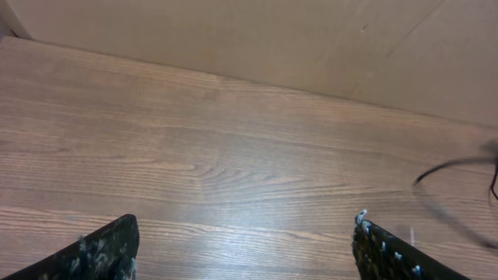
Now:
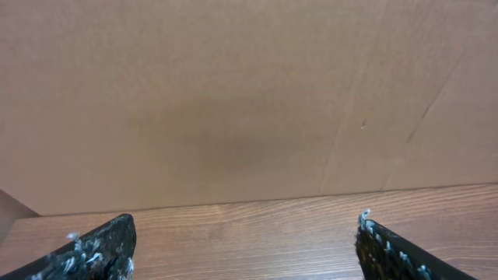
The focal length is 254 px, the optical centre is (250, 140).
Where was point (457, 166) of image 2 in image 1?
[406, 91]
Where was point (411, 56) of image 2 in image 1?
out of view
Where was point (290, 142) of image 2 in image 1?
[302, 27]
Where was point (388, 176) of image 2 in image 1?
[357, 86]
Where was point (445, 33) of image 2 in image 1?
out of view
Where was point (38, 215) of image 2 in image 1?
[30, 39]
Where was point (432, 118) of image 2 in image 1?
[411, 40]
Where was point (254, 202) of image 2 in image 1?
[247, 81]
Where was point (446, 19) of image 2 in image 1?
out of view
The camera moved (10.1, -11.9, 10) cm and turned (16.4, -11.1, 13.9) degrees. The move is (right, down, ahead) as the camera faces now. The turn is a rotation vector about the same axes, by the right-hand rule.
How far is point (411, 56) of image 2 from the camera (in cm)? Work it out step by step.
Same point in image 1: out of view, so can't triangulate
Depth by eye ≈ 33.5 cm
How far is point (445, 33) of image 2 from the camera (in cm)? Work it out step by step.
Same point in image 1: out of view, so can't triangulate
Depth by eye ≈ 31.3 cm
